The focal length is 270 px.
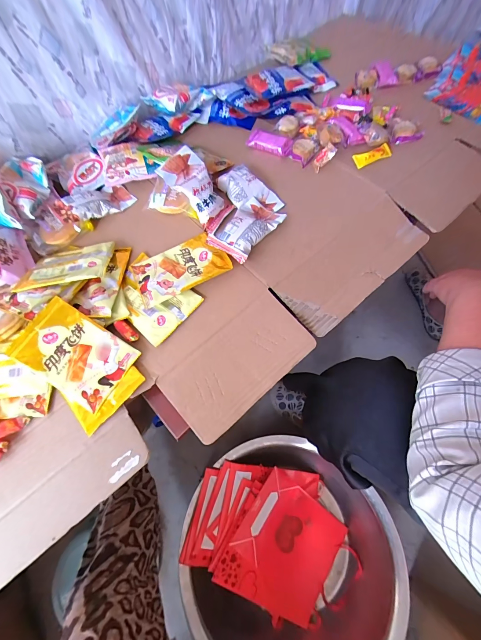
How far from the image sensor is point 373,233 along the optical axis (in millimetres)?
462

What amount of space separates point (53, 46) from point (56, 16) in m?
0.040

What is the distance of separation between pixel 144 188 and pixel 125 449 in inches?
19.09

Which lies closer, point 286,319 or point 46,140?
point 286,319

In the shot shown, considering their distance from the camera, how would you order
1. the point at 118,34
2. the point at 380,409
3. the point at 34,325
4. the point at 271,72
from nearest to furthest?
the point at 380,409, the point at 34,325, the point at 118,34, the point at 271,72

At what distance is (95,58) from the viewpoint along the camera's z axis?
0.493m

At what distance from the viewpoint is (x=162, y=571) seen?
0.680 metres

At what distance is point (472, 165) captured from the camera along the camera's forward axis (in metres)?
0.495

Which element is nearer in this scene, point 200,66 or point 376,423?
point 376,423

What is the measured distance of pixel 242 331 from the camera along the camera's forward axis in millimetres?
410

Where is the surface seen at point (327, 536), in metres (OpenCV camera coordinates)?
(0.216, 0.536, 0.657)

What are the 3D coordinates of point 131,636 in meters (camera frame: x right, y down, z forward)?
(-0.164, 0.478, 0.401)

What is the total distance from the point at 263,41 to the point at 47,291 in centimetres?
77.2

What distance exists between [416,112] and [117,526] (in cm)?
100.0

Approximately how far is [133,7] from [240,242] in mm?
495

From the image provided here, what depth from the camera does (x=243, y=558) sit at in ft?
1.903

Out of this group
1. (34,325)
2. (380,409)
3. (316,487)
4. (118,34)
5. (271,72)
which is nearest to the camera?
(380,409)

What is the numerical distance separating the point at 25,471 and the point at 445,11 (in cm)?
184.8

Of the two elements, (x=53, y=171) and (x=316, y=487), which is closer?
(x=53, y=171)

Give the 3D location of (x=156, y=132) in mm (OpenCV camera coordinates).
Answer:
(-177, -395, 558)

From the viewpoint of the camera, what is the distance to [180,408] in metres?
0.377

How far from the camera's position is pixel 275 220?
1.485 feet

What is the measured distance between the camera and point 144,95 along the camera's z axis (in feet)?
1.873
